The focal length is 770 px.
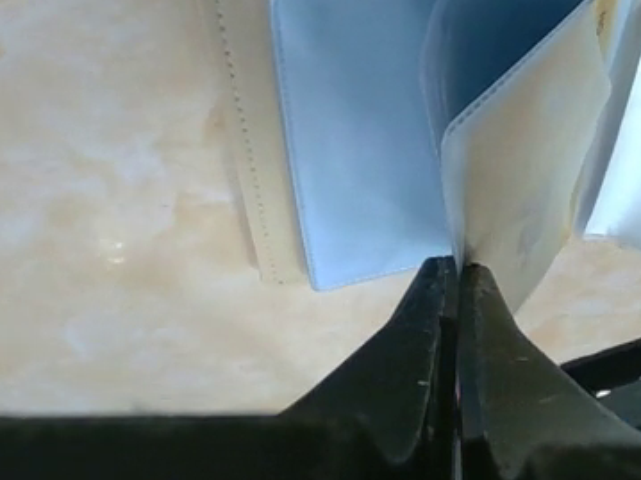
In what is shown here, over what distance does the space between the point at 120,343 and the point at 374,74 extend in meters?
0.125

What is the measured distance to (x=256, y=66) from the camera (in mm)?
157

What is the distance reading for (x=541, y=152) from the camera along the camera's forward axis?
0.144 metres

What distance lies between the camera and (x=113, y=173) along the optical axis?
179mm

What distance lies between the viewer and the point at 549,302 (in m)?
0.250

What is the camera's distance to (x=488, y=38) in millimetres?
144

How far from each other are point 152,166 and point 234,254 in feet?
0.128

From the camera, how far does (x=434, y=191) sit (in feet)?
0.620

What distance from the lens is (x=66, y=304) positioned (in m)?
0.220

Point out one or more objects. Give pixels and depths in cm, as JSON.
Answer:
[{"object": "card holder", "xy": [240, 115], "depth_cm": 16.8}]

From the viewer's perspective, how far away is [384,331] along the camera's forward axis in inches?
4.21

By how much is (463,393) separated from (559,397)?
0.012m

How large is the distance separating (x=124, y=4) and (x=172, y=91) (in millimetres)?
23

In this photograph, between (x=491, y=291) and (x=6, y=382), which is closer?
(x=491, y=291)

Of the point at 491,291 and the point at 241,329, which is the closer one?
the point at 491,291

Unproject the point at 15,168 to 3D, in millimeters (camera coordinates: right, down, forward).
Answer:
(-63, -16, 175)

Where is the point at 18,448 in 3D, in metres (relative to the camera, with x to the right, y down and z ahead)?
(-0.013, 0.009, 0.036)

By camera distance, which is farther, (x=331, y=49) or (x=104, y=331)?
(x=104, y=331)
